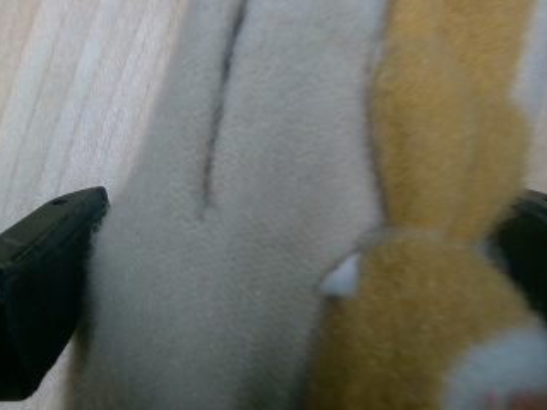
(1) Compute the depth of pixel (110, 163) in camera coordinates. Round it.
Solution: 0.10 m
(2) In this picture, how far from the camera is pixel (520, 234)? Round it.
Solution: 0.07 m
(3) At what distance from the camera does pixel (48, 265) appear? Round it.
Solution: 0.06 m
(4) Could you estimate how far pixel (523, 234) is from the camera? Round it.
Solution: 0.07 m
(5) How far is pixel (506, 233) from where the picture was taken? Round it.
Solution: 0.08 m
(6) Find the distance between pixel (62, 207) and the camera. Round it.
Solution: 0.07 m
